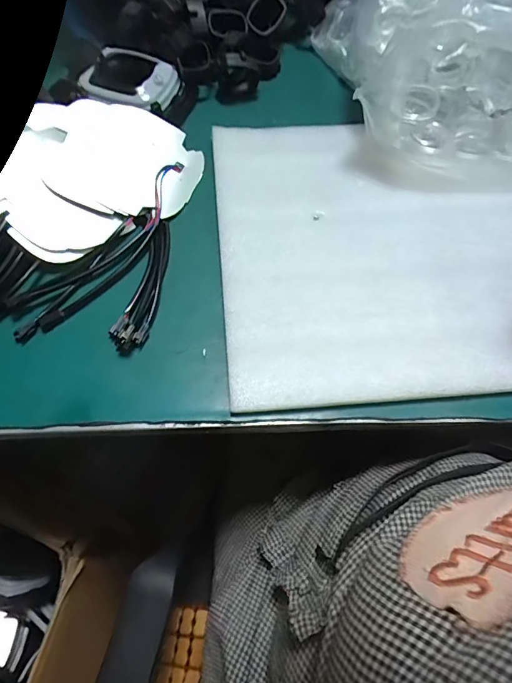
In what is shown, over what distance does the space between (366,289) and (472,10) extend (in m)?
0.263

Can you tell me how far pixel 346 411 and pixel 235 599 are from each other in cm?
22.4

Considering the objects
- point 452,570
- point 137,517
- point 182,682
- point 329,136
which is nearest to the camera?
point 452,570

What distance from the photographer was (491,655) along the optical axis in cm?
15.0

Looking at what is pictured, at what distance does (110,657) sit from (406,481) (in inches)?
12.82

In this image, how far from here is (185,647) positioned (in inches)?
20.68

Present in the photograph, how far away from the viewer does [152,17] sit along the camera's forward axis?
0.464m

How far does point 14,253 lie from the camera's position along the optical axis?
364 mm

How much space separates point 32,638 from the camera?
615 mm

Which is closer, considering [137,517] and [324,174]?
[324,174]

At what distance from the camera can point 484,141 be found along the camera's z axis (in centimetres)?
43.0

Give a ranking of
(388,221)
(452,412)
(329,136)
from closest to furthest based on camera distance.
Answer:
(452,412) → (388,221) → (329,136)

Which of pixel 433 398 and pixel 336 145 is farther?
pixel 336 145

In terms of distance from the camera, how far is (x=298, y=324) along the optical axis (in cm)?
35.1

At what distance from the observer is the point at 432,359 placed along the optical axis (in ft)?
1.122

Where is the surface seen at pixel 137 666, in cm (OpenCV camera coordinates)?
(-11.4, 31.1, 39.2)

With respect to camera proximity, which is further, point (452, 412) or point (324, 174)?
point (324, 174)

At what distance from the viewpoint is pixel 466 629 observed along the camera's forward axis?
0.557 feet

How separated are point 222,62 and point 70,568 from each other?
2.078 ft

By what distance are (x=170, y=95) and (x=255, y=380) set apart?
1.127 feet

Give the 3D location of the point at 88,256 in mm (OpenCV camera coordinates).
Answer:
(-155, -79, 382)

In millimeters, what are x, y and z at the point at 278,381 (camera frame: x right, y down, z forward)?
(18, 32, 331)

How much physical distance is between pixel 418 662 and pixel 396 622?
2.0 cm
